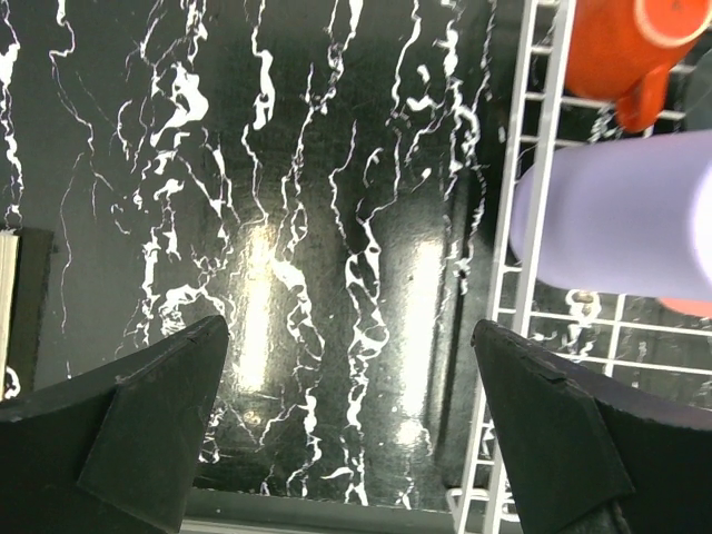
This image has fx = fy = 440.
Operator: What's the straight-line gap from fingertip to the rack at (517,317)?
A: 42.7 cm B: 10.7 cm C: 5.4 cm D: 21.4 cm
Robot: B
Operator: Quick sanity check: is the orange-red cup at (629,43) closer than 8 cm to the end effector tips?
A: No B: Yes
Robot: A
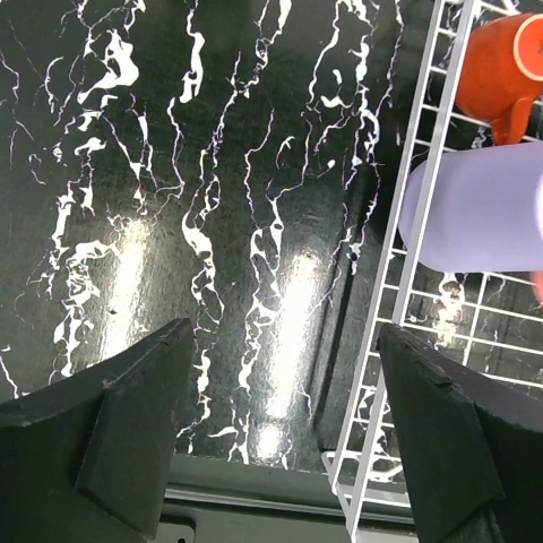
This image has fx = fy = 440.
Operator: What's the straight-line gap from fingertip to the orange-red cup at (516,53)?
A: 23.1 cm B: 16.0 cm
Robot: A
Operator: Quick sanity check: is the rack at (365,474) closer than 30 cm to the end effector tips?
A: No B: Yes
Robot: B
